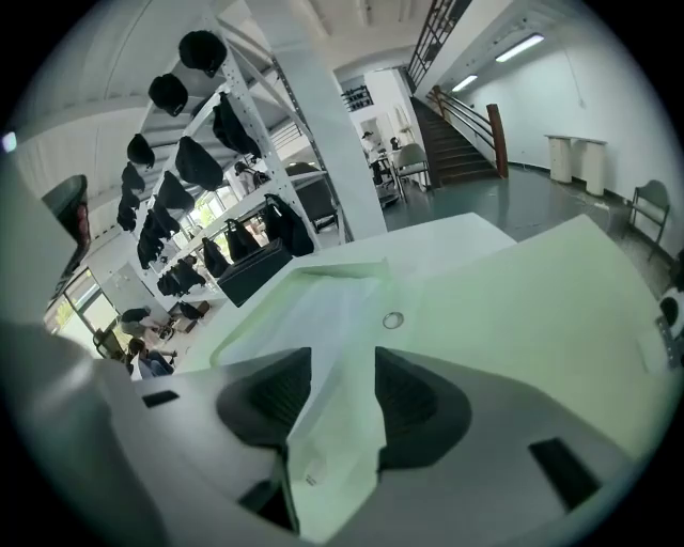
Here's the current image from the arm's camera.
**between the surface at [277, 280] and the surface at [310, 230] which is further from camera**
surface at [310, 230]

**between the surface at [335, 151] and the surface at [230, 137] which is further from camera**
surface at [335, 151]

**between the surface at [392, 280] and the surface at [304, 229] which is further from camera**
surface at [304, 229]

**please estimate depth for the surface at [423, 203]
Measure in cm. Digits only.**
195.7

**Please compute the straight-line distance between the surface at [310, 230] and the surface at [230, 137]. Measure in cm. Digits only.**
40.3

